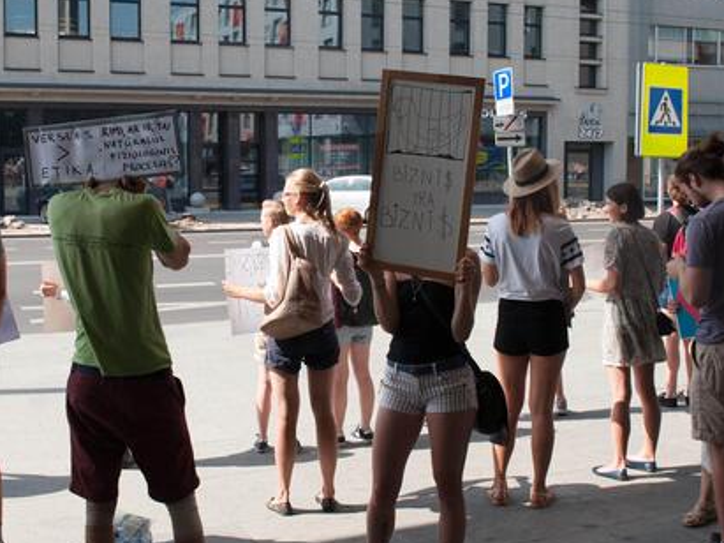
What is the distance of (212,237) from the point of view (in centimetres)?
3080

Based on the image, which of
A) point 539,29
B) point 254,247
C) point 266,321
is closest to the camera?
point 266,321

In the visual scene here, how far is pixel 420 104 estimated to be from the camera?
4.72 metres

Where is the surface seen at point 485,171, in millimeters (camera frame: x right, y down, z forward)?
(4451, -3593, 43728)

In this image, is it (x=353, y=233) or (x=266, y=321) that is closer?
(x=266, y=321)

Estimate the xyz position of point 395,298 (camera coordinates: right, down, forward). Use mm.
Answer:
(132, 108, 4786)

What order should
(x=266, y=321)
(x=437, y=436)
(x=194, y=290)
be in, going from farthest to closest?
(x=194, y=290) → (x=266, y=321) → (x=437, y=436)

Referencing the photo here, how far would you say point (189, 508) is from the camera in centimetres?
457

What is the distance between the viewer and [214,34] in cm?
3894

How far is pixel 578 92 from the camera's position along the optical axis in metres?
45.3

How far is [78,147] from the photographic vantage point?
456 centimetres

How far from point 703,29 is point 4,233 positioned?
3052cm

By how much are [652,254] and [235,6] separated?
3375cm

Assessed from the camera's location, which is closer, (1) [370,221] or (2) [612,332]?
(1) [370,221]

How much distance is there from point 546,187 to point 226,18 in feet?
113

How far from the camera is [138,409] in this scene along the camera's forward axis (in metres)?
4.44

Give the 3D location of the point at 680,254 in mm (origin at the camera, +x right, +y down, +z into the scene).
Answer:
(2148, -114, 8076)

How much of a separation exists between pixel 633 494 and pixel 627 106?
41.6 metres

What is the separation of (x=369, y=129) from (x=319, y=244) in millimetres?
35943

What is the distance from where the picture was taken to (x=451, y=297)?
478 centimetres

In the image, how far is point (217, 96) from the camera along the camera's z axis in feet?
127

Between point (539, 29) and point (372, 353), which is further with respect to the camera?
point (539, 29)

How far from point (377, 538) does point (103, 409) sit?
125 centimetres
